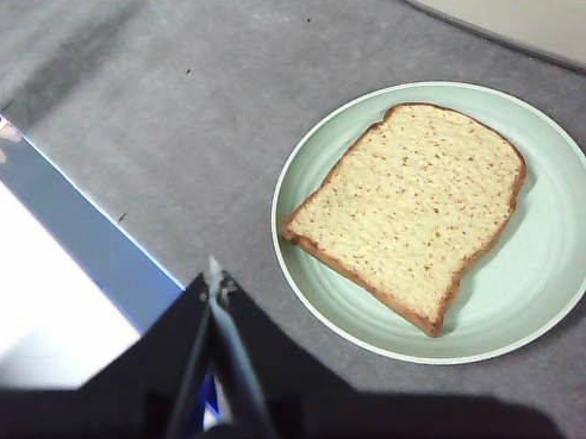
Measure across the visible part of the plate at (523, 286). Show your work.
Actual span ≈ 19.4 cm
Edges: (428, 82), (428, 363)
Span in pixels = 363 − 82 = 281 px
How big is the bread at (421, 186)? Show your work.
Actual span ≈ 14.0 cm
Edges: (357, 283), (469, 117)
Span in pixels = √((469 − 357)² + (283 − 117)²) = 200 px
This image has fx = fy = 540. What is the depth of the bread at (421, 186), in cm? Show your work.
Depth = focal length × actual span ÷ span in pixels = 540 × 14.0 ÷ 200 = 37.8 cm
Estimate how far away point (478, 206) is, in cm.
34.1
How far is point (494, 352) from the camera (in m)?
0.306
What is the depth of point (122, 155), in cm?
49.0
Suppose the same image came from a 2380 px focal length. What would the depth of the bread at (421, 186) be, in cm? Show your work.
Depth = focal length × actual span ÷ span in pixels = 2380 × 14.0 ÷ 200 = 166.6 cm
